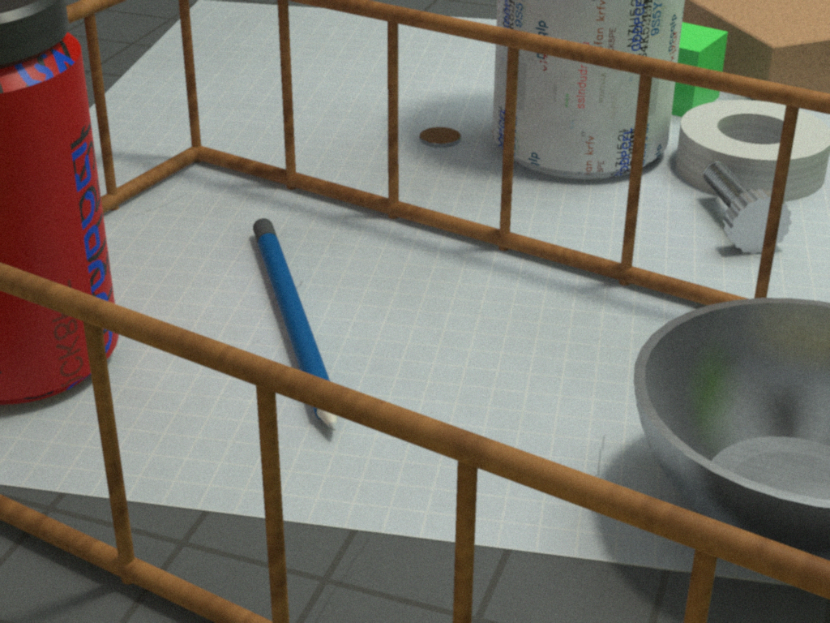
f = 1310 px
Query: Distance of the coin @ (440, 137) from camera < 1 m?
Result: Yes.
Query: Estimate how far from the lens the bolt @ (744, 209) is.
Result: 0.485 m.
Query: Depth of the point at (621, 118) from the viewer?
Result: 0.532 m.
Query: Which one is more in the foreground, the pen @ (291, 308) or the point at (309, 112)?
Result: The pen @ (291, 308).
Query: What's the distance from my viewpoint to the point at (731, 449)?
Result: 0.386 m.
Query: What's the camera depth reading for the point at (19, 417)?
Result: 0.405 m.
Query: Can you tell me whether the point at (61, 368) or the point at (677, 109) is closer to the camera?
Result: The point at (61, 368).
